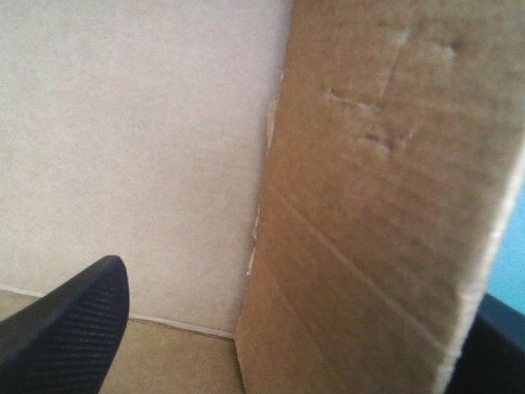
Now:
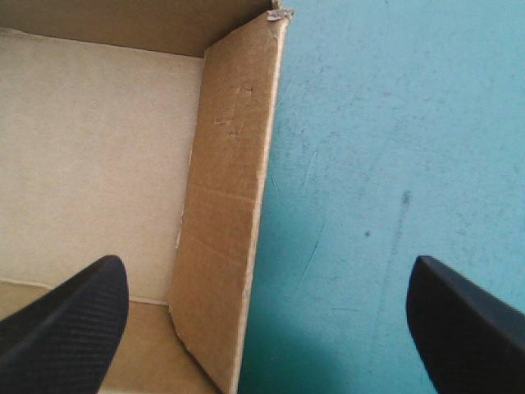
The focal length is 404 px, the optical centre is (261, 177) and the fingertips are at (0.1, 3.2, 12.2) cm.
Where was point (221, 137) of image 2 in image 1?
[343, 134]
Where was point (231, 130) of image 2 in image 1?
[375, 132]
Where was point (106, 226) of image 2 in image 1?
[134, 226]
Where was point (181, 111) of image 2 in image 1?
[245, 44]
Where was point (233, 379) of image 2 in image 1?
out of view
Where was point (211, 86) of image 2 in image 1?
[319, 8]
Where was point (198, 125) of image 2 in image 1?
[285, 82]
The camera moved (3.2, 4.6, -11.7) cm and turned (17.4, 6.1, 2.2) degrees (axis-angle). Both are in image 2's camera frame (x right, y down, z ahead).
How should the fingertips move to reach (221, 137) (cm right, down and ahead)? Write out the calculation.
Match in image 1: (343, 134)
Lens distortion: small
Corrected for the turn = (343, 134) rotated by (-17.4, -6.1, -2.2) degrees = (300, 255)
Shift in y = 255 - 137 = 118 px
Pixels from centre = 255 - 177 = 78 px
Depth = (focal length * move down - pixels from centre * move ahead) / shift = (404 * 4.6 - 78 * (-11.7)) / 118 = (1858.4 - (-912.6)) / 118 = 2771 / 118 = 23.5 cm
Right of the camera = (x - centre x) * depth / focal length = (221 - 261) * 23.5 / 404 = -2.3 cm
Down from the camera = (y - centre y) * depth / focal length = (137 - 177) * 23.5 / 404 = -2.3 cm
Offset = (right, down, depth) - fingertips = (-2.3, -2.3, 23.5) - (0.1, 3.2, 12.2) = (-2.4, -5.5, 11.3) cm
Between the fingers? no
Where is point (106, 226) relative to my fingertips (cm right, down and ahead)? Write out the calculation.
Match in image 1: (134, 226)
Lens distortion: small
Corrected for the turn = (134, 226) rotated by (-17.4, -6.1, -2.2) degrees = (75, 372)
Shift in y = 372 - 226 = 146 px
Pixels from centre = 372 - 177 = 195 px
Depth = (focal length * move down - pixels from centre * move ahead) / shift = (404 * 4.6 - 195 * (-11.7)) / 146 = (1858.4 - (-2281.5)) / 146 = 4139.9 / 146 = 28.4 cm
Right of the camera = (x - centre x) * depth / focal length = (106 - 261) * 28.4 / 404 = -10.9 cm
Down from the camera = (y - centre y) * depth / focal length = (226 - 177) * 28.4 / 404 = 3.4 cm
Offset = (right, down, depth) - fingertips = (-10.9, 3.4, 28.4) - (0.1, 3.2, 12.2) = (-11.0, 0.2, 16.2) cm
Between the fingers? no
